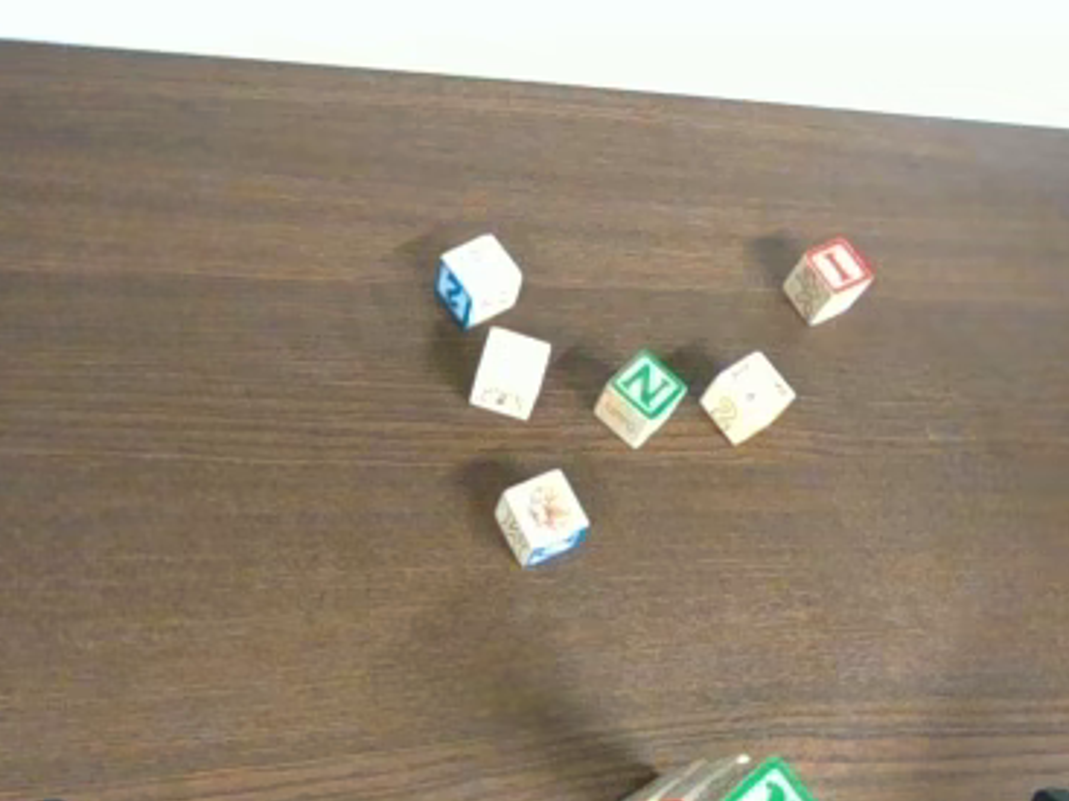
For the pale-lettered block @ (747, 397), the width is 3.8 centimeters.
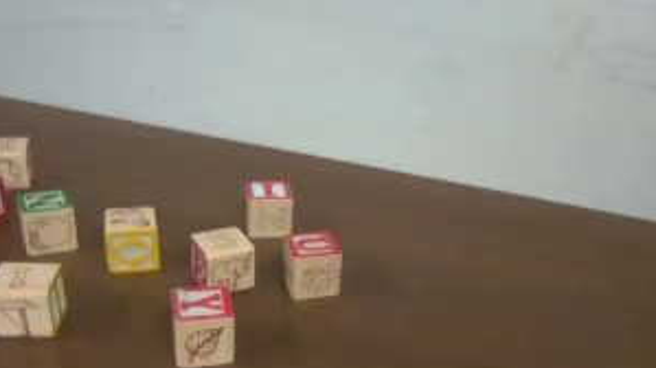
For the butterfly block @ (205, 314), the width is 3.0 centimeters.
